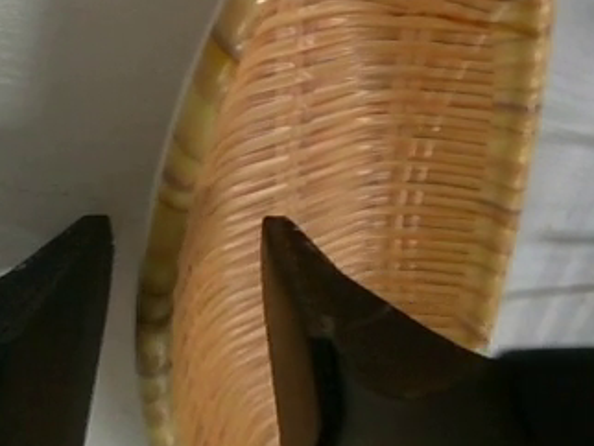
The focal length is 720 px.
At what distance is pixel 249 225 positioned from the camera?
161mm

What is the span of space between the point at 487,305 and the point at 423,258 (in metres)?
0.022

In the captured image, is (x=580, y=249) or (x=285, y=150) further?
(x=580, y=249)

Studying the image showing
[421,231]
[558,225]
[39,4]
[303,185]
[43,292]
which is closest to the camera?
[43,292]

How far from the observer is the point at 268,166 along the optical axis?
156mm

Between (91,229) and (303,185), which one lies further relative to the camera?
(303,185)

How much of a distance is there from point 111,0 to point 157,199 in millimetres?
40

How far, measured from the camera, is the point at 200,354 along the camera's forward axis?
16.1cm

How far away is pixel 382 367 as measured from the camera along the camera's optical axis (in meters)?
0.073

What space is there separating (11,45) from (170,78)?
32 mm

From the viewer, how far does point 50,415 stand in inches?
3.67

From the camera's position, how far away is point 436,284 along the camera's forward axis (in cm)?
20.0

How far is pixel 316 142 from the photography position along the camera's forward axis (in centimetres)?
16.5

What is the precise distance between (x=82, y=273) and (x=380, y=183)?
90 mm

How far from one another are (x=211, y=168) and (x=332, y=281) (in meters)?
0.046

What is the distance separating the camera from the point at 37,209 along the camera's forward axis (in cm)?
13.6

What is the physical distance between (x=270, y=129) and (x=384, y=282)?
0.214 feet

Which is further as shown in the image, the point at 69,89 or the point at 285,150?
the point at 285,150

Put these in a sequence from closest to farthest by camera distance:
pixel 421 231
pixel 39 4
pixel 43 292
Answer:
pixel 43 292 → pixel 39 4 → pixel 421 231

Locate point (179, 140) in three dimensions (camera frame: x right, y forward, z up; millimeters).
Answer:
(-18, 111, 13)

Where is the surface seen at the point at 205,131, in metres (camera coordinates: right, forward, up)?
(-0.014, 0.111, 0.014)

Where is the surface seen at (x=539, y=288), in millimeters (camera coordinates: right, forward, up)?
(91, 289, -24)

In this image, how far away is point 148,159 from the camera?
14.6 cm
